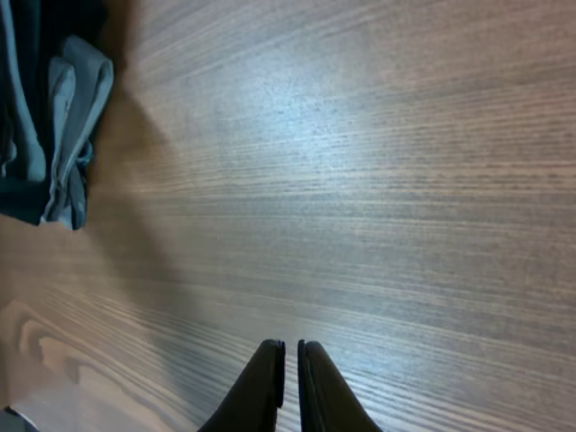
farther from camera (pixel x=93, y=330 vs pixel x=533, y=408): pixel x=93, y=330
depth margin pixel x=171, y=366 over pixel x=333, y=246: 138 millimetres
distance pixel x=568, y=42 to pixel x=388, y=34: 88 millimetres
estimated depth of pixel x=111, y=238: 437 millimetres
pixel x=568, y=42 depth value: 174 millimetres
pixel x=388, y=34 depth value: 222 millimetres
